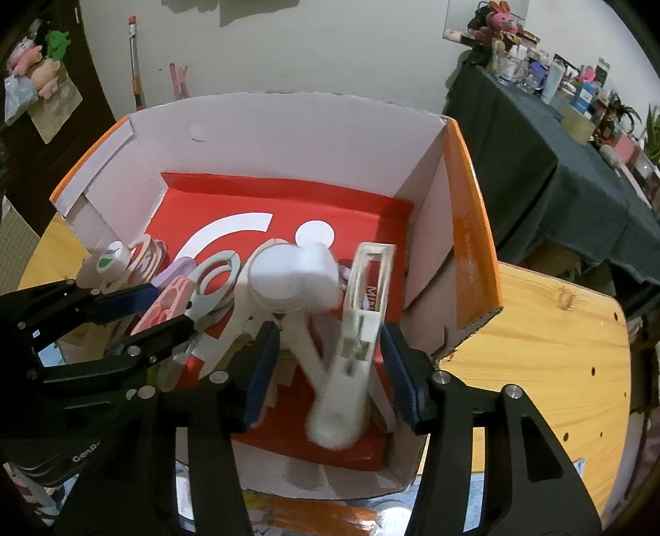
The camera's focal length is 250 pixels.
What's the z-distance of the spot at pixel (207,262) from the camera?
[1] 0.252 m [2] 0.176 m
2

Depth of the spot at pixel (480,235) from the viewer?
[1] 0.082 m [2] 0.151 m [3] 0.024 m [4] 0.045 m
1

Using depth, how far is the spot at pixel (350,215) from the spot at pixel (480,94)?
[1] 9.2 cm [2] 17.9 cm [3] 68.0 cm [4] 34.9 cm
3

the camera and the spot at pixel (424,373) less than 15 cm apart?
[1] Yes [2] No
1

